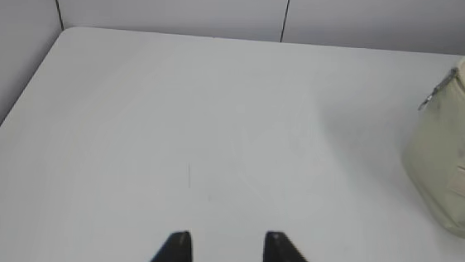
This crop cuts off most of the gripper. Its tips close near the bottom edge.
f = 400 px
1. How far forward, along the gripper's axis, is the bag @ (450, 171) from the tips of the jaws? No need to be exact.
About 11 inches
2. Relative to where the hand is now, is the bag @ (450, 171) left or right?
Right
